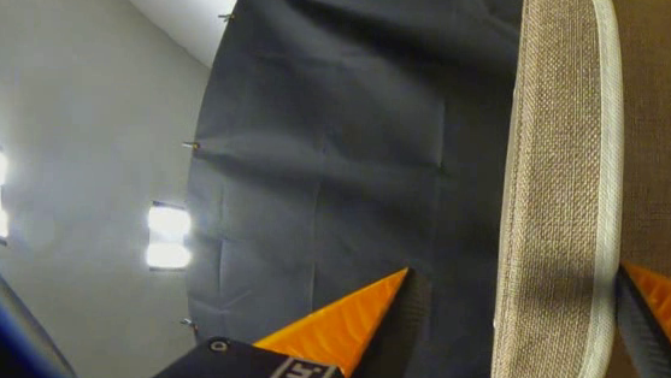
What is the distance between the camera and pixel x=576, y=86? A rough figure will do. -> 13 centimeters
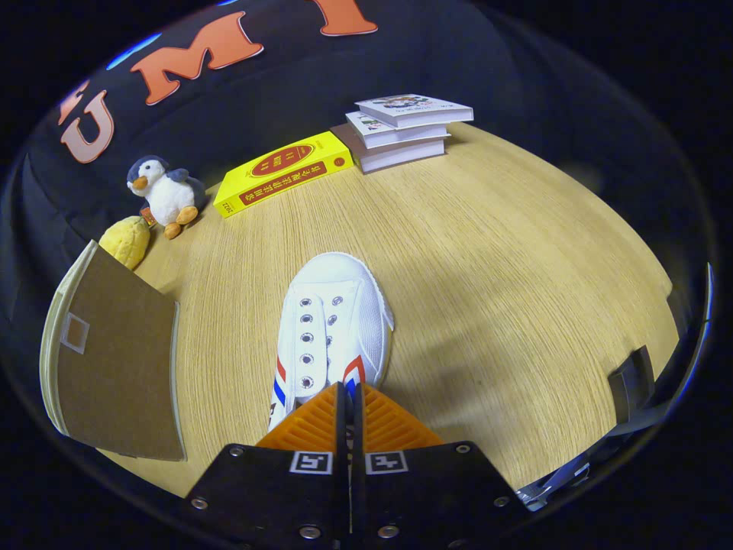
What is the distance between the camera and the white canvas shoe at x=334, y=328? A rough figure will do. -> 16 centimeters
